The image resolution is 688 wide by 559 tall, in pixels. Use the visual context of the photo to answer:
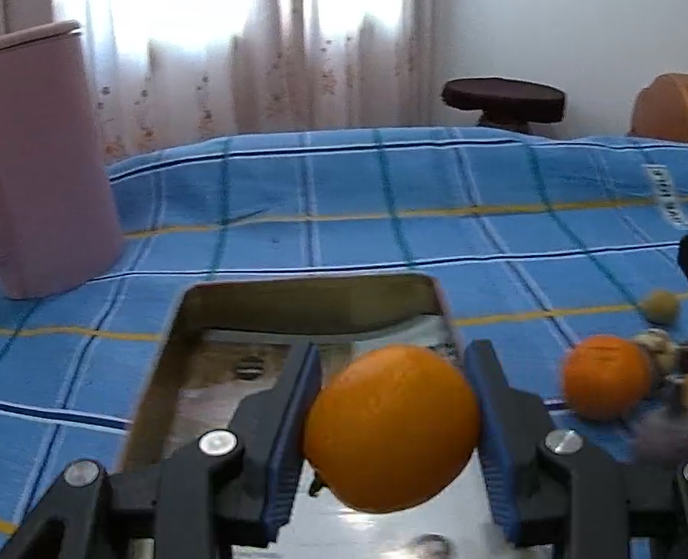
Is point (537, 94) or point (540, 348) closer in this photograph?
point (540, 348)

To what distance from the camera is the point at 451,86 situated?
2.02 m

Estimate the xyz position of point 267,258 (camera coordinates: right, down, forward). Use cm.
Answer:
(-6.3, -1.7, 37.9)

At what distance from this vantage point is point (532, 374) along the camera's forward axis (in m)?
0.25

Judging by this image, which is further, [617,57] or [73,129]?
[617,57]

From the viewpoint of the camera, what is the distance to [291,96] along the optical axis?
1.42 m

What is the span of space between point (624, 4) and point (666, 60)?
1.217 ft

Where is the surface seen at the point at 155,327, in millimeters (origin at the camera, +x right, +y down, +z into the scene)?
(-129, 34, 301)

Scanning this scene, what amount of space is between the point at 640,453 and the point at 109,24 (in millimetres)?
1136

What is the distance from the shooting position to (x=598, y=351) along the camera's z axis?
212 mm

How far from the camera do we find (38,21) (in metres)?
0.70

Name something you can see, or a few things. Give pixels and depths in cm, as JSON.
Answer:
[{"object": "pink kettle", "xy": [22, 165], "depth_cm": 29.3}, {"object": "blue checked tablecloth", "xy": [375, 203], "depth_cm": 43.2}]

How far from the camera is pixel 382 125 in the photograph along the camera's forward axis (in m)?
2.14

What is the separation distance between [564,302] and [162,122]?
1.12 metres

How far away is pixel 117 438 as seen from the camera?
0.720 ft

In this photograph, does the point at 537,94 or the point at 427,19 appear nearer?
the point at 537,94

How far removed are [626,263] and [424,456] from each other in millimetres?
342

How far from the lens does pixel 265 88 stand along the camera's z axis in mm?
1347
